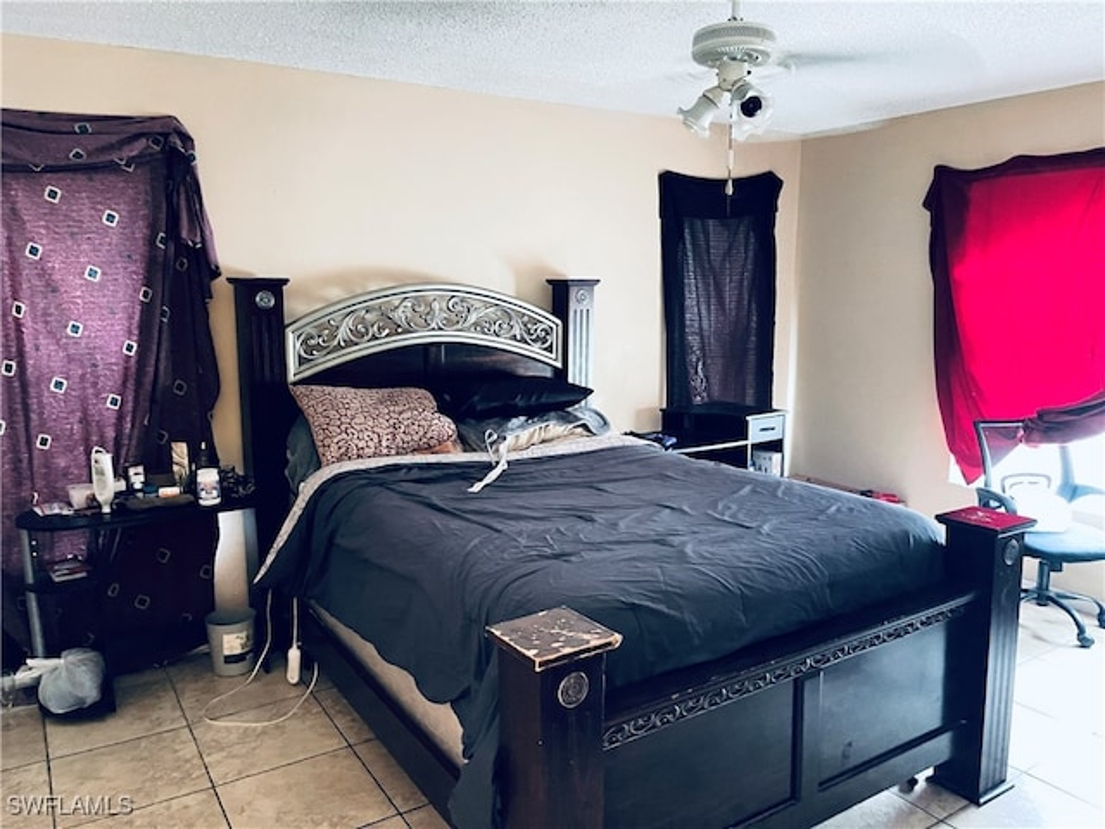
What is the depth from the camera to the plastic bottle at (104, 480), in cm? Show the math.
Edge pixels: (100, 447), (105, 514)
Real span across the line of sight ~ 24.2 cm
Apparent span = sqrt((105 - 100)**2 + (514 - 447)**2) = 67 px
Focal length ~ 830 px
Distance from the camera = focal length * real span / apparent span = 830 * 24.2 / 67 = 299.8 cm
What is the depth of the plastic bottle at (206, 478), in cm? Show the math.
Edge pixels: (205, 441), (208, 507)
Real span across the line of sight ~ 25.1 cm
Apparent span = sqrt((208 - 205)**2 + (507 - 441)**2) = 66 px
Distance from the camera = focal length * real span / apparent span = 830 * 25.1 / 66 = 315.7 cm
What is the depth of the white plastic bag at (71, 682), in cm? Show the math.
Edge pixels: (38, 683), (105, 683)
Real span across the line of sight ~ 23.3 cm
Apparent span = 105 - 38 = 67 px
Distance from the camera = focal length * real span / apparent span = 830 * 23.3 / 67 = 288.6 cm
